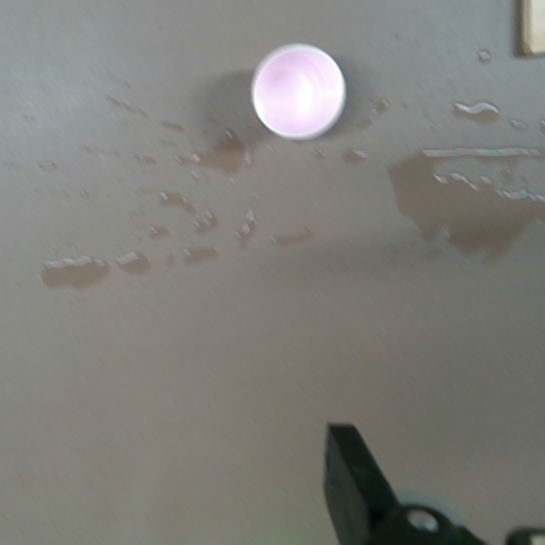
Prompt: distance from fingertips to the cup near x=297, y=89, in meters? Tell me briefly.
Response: 0.402 m away.

